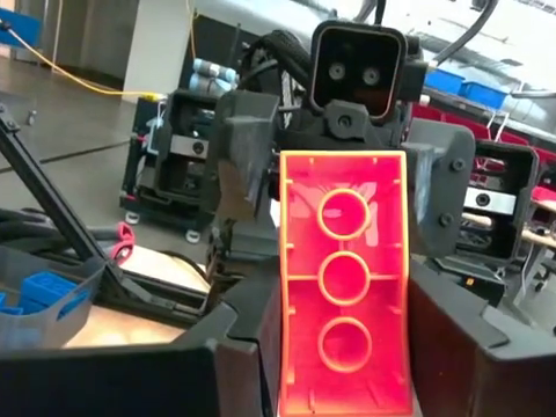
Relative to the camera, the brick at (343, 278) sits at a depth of 96 mm.
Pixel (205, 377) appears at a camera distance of 38 mm.
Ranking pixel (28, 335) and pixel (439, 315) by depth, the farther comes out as pixel (28, 335).
